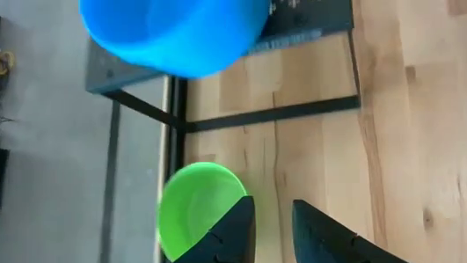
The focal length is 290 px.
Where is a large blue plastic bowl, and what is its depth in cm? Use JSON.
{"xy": [186, 38], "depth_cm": 14.3}
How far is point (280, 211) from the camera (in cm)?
31.9
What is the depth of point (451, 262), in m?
0.25
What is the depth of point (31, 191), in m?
1.89
